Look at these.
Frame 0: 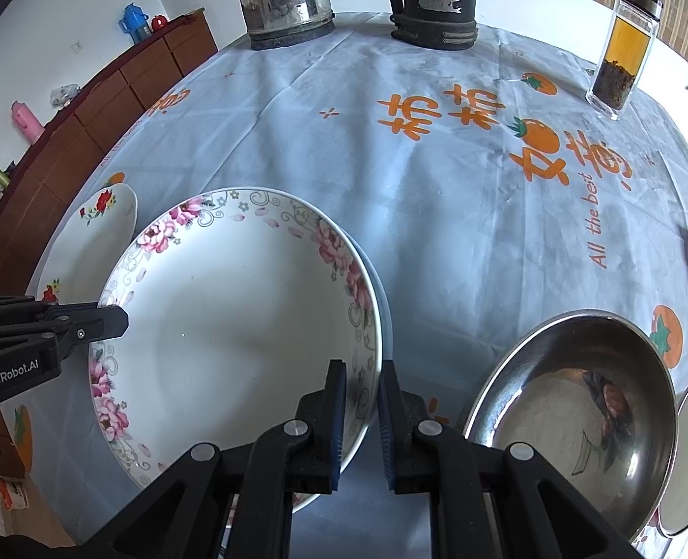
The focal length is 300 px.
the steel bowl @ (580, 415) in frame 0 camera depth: 10.1 centimetres
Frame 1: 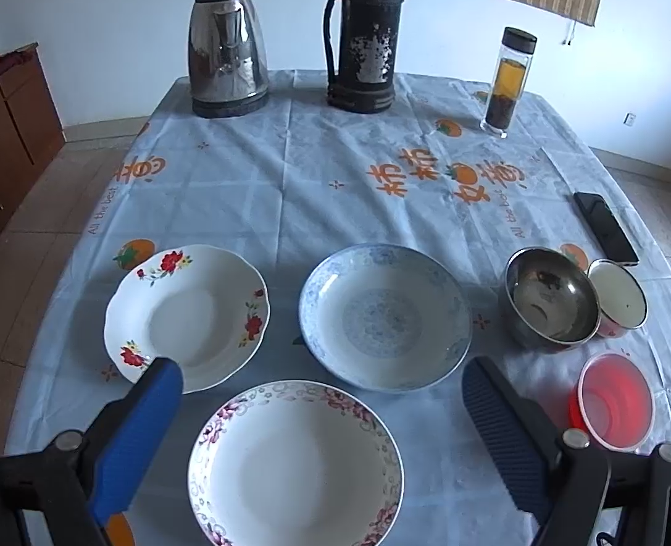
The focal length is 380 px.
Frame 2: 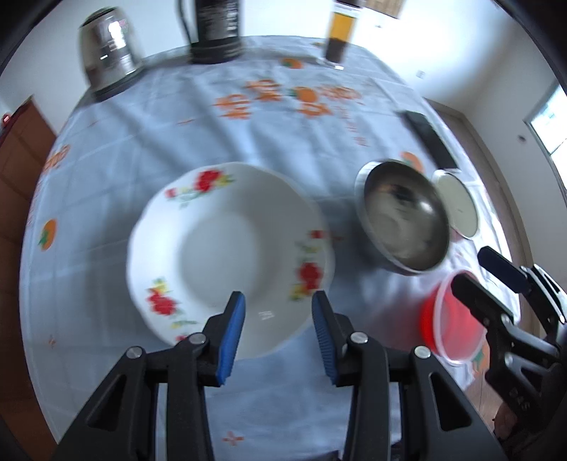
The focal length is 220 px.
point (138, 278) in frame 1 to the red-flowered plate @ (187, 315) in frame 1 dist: 7.3 centimetres
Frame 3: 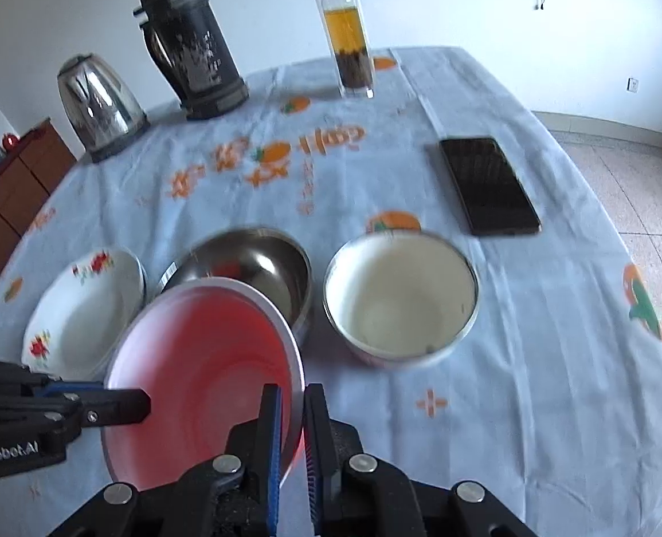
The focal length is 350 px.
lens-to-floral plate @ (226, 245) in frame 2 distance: 20.7 centimetres
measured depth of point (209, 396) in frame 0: 14.6 centimetres
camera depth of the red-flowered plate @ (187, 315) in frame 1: 38.2 centimetres
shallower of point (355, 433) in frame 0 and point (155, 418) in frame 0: point (355, 433) in frame 0
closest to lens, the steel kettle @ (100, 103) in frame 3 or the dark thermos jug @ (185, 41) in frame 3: the dark thermos jug
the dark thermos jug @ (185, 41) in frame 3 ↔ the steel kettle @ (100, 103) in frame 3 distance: 25.0 centimetres
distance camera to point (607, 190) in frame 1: 59.3 centimetres
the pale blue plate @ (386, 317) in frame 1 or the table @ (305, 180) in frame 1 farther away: the table
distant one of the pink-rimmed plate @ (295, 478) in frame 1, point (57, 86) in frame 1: point (57, 86) in frame 1
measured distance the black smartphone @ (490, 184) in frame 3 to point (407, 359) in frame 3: 23.5 centimetres
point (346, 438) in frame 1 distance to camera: 31.2 centimetres
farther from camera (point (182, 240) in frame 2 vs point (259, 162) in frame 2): point (259, 162) in frame 2
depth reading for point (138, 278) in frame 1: 38.1 centimetres
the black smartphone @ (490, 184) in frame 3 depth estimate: 33.8 centimetres
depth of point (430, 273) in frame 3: 26.4 centimetres
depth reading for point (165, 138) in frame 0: 31.2 centimetres
